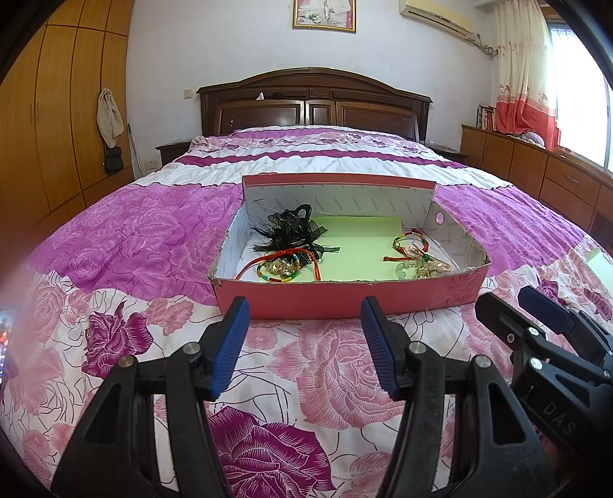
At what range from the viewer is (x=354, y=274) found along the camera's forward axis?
0.823 ft

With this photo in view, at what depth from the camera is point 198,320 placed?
19.0 centimetres

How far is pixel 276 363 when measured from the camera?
16.1 centimetres

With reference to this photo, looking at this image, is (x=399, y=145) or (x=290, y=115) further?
(x=290, y=115)

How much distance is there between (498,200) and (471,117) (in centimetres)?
207.3

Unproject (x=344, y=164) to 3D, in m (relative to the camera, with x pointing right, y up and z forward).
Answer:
(0.133, 0.253, 0.708)

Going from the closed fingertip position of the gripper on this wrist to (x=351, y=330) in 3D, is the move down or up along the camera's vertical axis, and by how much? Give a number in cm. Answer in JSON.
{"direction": "down", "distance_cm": 3.8}

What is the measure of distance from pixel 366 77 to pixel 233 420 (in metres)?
2.17

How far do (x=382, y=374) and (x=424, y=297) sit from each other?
139 millimetres

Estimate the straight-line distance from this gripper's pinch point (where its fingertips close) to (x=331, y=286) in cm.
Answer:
4.8

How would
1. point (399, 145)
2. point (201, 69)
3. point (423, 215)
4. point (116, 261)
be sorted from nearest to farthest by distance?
point (116, 261) < point (423, 215) < point (399, 145) < point (201, 69)

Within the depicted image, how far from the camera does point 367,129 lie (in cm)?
170.5

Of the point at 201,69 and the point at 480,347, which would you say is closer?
the point at 480,347

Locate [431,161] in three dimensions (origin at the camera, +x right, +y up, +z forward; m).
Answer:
(0.635, 0.406, 0.983)

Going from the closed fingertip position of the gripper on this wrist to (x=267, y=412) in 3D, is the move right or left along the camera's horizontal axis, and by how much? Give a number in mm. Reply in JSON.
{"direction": "left", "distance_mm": 23}

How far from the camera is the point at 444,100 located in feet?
5.39

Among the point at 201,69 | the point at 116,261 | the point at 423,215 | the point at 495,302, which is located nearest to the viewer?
the point at 495,302

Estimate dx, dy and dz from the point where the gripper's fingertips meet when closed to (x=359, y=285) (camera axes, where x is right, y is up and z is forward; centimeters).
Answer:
(4.3, 0.4, 4.1)

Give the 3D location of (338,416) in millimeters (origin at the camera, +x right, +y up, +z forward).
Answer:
(24, -114, 124)

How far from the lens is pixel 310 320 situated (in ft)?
0.65

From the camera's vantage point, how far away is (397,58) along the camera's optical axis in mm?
1470

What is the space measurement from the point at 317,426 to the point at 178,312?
0.507ft

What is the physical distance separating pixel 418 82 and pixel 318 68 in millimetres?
929

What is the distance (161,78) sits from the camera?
1460 millimetres

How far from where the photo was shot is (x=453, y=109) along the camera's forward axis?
168.0 cm

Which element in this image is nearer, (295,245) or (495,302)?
(495,302)

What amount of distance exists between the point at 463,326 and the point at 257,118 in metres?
1.91
